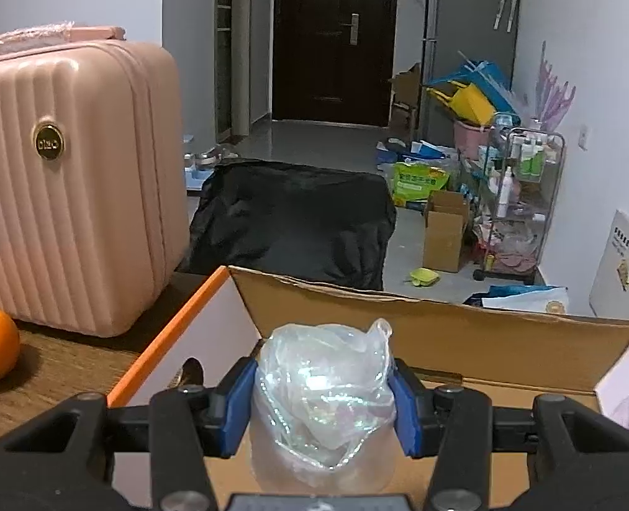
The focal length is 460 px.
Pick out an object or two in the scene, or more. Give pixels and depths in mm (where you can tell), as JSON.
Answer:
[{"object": "open orange cardboard box", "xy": [425, 331], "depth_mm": 330}, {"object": "crumpled clear plastic bag", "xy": [325, 399]}, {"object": "pink ribbed suitcase", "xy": [27, 200], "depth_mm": 296}]

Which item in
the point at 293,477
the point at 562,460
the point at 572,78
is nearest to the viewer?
the point at 562,460

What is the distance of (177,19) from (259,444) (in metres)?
2.803

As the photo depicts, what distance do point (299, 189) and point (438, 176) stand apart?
152.6 centimetres

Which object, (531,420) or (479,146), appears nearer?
(531,420)

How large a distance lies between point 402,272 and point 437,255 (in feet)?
0.564

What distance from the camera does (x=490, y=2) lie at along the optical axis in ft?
7.568

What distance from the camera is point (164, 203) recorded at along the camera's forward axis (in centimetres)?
37.7

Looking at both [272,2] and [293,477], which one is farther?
[272,2]

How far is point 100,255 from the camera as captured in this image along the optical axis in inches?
12.22

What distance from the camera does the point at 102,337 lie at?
37.1cm

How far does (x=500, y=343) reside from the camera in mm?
319

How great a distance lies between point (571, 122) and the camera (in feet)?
5.175

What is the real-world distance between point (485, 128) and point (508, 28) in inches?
31.08

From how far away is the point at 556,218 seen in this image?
173.2cm

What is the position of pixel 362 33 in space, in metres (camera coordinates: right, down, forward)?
(0.460, -2.139, 4.099)

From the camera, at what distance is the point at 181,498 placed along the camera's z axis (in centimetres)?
6.2

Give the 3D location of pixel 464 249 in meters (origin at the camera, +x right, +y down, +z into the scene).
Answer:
(0.705, -0.029, 2.108)
